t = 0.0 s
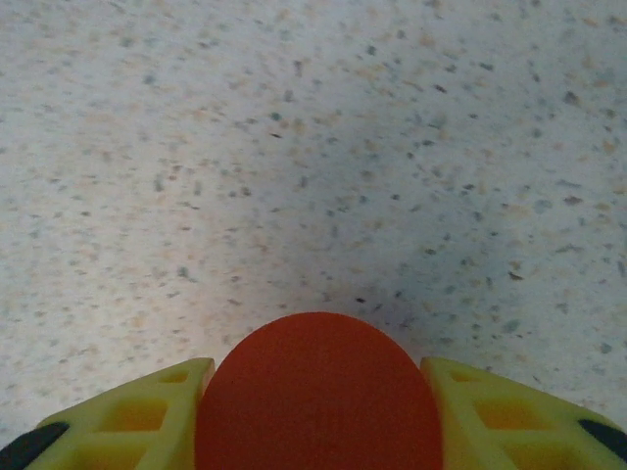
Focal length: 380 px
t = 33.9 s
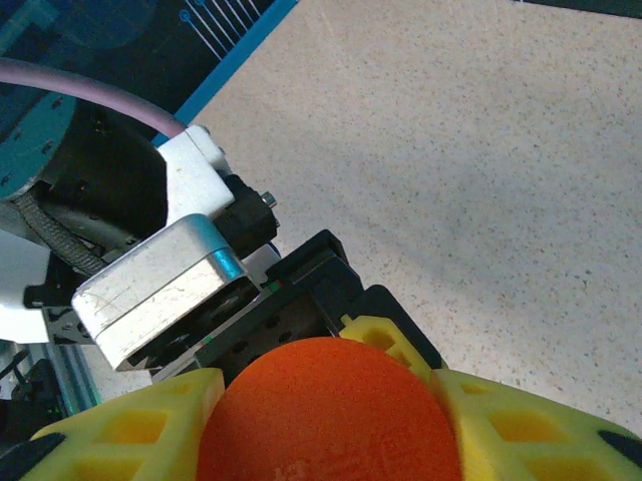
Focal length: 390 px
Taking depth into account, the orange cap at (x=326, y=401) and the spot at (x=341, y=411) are 0.003 m apart.
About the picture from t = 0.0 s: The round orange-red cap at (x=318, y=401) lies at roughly 0.074 m from the camera.
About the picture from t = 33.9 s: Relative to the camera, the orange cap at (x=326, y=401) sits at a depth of 0.072 m.
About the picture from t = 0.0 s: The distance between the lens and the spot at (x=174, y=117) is 0.128 m.
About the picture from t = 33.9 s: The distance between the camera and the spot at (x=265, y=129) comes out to 0.571 m.
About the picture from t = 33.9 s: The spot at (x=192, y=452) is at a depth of 0.065 m.
